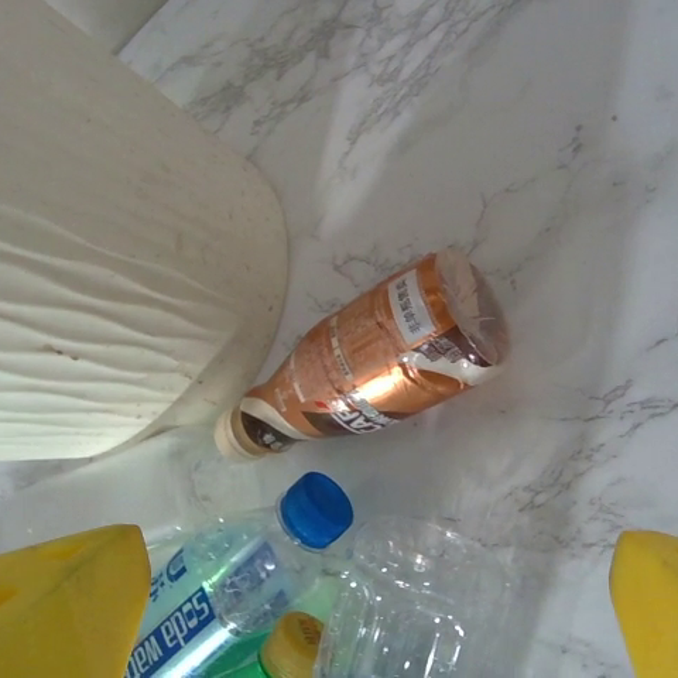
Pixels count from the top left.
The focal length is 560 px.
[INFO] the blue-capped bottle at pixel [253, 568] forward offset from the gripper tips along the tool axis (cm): 12.2
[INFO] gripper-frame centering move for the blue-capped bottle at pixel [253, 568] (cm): 6.0 to the left, 13.3 down
